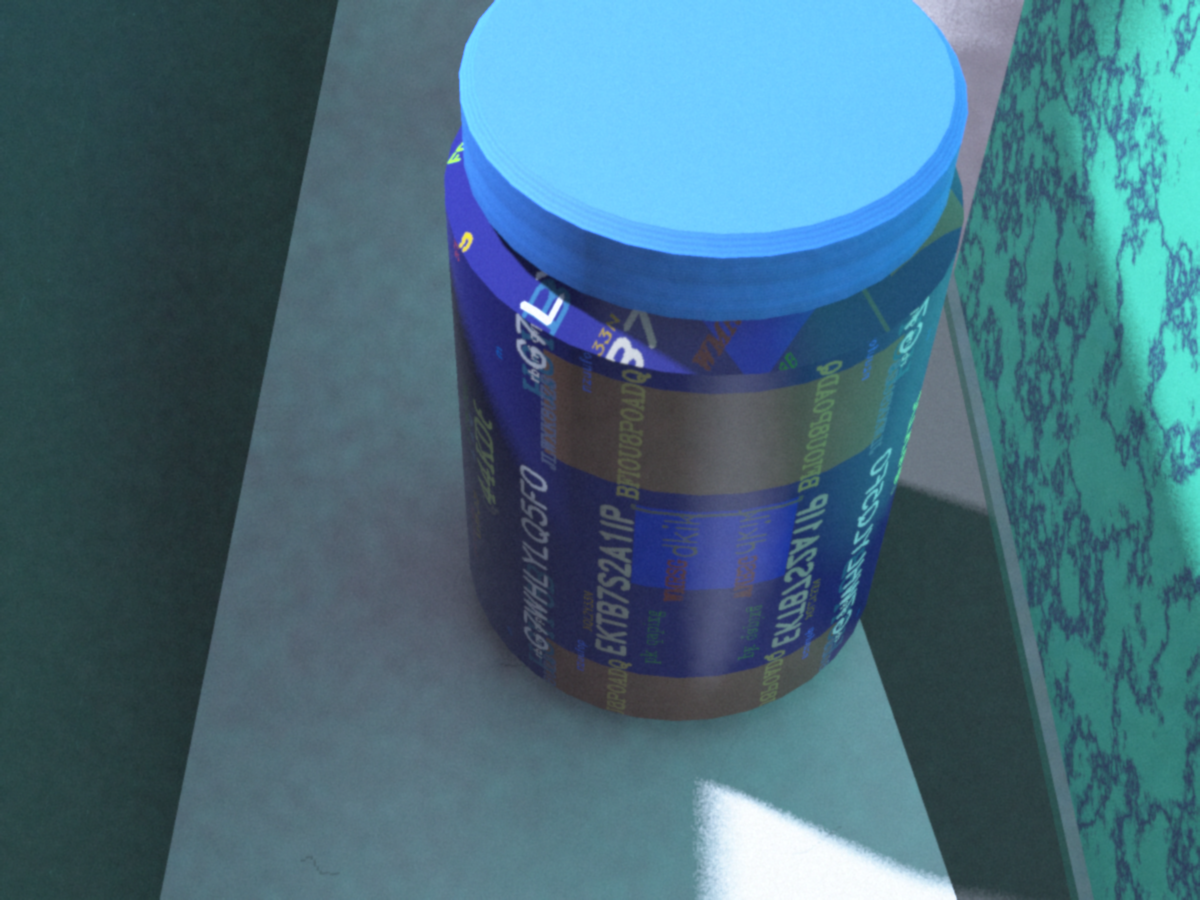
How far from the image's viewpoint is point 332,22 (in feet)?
1.326

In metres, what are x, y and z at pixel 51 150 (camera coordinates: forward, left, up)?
(0.203, 0.066, 0.036)

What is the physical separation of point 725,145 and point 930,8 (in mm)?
1572

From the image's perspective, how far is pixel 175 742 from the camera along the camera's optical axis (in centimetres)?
27.3

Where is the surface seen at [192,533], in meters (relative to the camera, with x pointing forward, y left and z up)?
(0.280, 0.068, -0.014)

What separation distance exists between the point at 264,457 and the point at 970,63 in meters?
1.437

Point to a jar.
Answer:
(693, 329)

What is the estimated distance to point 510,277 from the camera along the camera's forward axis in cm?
22.1

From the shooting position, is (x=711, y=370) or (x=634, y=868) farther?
(x=634, y=868)

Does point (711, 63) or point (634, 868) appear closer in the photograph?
point (711, 63)

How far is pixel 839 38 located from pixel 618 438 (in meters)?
0.061

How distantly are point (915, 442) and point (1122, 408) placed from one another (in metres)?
0.756

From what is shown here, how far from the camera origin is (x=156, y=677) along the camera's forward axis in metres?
0.260

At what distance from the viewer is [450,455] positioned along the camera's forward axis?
32.4 centimetres

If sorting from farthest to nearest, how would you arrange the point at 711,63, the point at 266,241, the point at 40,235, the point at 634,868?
the point at 266,241 > the point at 634,868 > the point at 711,63 > the point at 40,235

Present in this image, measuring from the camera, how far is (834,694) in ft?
0.959

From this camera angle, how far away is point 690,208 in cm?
20.4

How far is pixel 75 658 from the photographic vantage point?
0.718ft
